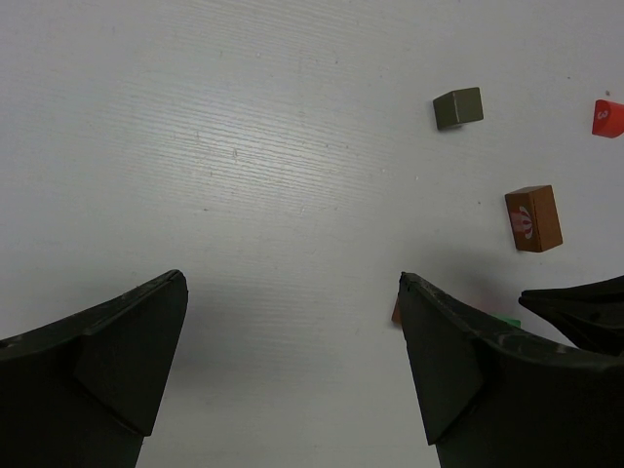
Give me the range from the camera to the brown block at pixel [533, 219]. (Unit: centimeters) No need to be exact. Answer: 36 centimetres.
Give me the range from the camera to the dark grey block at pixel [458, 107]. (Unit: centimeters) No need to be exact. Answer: 33 centimetres.
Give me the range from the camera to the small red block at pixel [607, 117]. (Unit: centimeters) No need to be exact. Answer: 39 centimetres.
